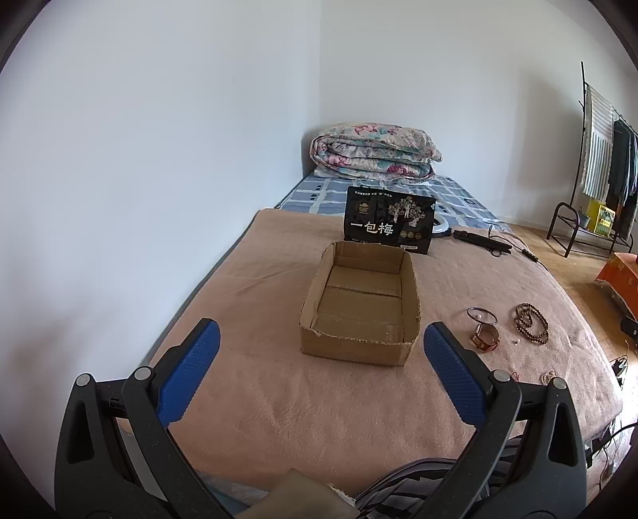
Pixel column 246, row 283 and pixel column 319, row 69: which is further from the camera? pixel column 319, row 69
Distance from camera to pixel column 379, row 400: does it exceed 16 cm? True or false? True.
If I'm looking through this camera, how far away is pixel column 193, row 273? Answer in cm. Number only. 48.4
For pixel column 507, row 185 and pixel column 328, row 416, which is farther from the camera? pixel column 507, row 185
